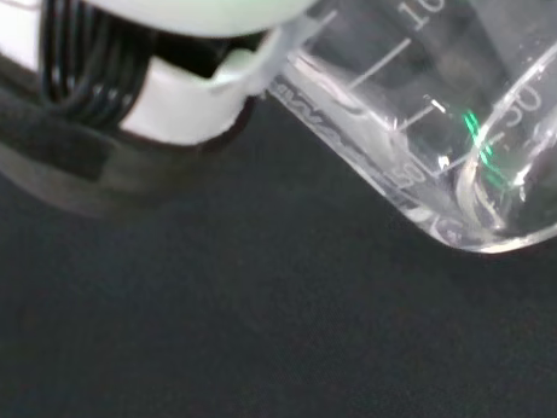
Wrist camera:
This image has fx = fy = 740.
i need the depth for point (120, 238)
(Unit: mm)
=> About 234 mm
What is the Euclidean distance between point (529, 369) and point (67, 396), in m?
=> About 0.138 m
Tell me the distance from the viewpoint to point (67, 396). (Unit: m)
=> About 0.213 m
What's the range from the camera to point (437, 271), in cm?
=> About 23.7 cm
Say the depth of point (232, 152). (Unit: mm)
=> About 250 mm
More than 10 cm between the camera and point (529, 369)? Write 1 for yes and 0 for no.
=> 1
